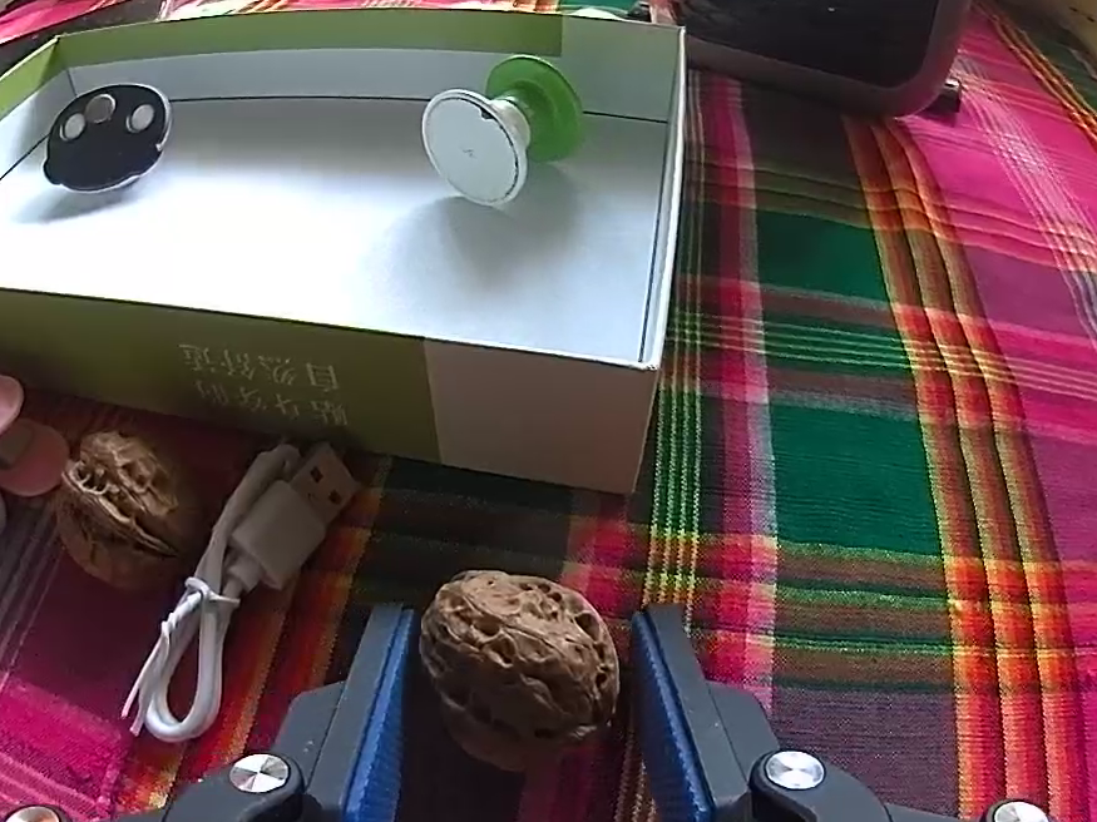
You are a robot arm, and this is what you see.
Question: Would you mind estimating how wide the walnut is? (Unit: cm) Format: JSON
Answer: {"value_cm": 2.7}

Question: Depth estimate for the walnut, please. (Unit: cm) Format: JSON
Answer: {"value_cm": 10.4}

